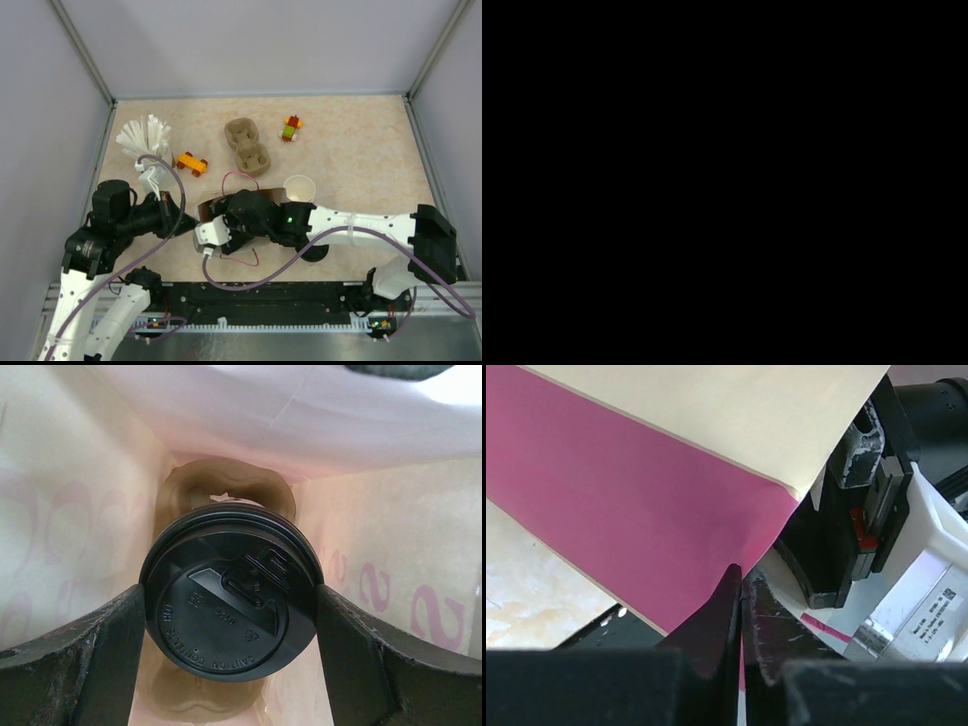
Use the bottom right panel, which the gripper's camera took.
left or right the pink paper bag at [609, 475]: Left
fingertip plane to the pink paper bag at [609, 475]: 1.3 in
